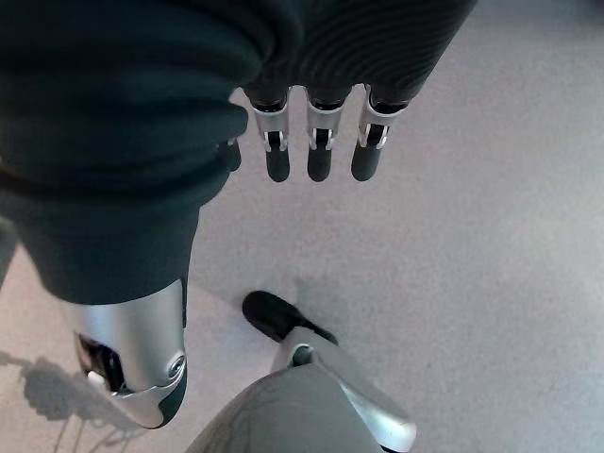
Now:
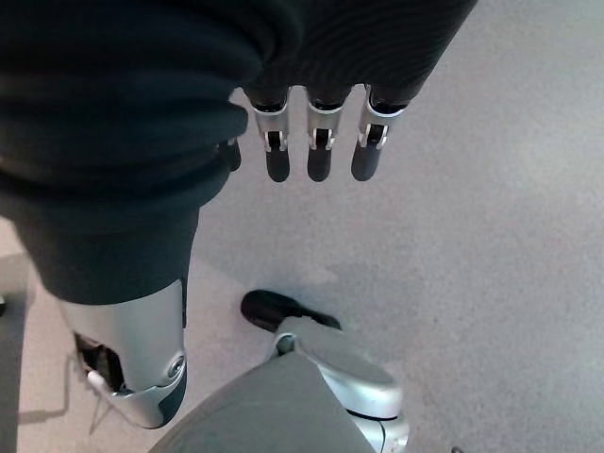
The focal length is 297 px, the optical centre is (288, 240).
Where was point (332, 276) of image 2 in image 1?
[340, 296]
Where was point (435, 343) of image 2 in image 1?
[423, 387]
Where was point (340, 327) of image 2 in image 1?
[335, 348]
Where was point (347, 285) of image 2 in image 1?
[352, 309]
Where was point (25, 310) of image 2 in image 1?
[17, 246]
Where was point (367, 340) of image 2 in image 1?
[358, 367]
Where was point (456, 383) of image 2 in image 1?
[433, 431]
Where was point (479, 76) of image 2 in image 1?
[525, 146]
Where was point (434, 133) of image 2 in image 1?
[471, 187]
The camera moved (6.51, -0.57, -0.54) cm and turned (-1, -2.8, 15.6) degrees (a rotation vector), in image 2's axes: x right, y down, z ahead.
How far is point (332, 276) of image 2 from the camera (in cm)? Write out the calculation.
Match in image 1: (340, 296)
Lens distortion: small
With the camera's turn undone = (340, 296) rotated by (1, 2.8, -15.6) degrees = (367, 273)
Shift in x = 367 - 332 = 35 px
Pixels from centre = 367 - 288 = 79 px
Depth = (focal length * move right - pixels from centre * move ahead) / shift = (297 * 6.51 - 79 * (-0.54)) / 35 = (1933.47 - (-42.66)) / 35 = 1976.13 / 35 = 56.5 cm
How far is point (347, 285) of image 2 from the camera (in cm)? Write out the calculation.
Match in image 1: (352, 309)
Lens distortion: small
With the camera's turn undone = (352, 309) rotated by (1, 2.8, -15.6) degrees = (383, 283)
Shift in x = 383 - 347 = 36 px
Pixels from centre = 383 - 288 = 95 px
Depth = (focal length * move right - pixels from centre * move ahead) / shift = (297 * 6.51 - 95 * (-0.54)) / 36 = (1933.47 - (-51.3)) / 36 = 1984.77 / 36 = 55.1 cm
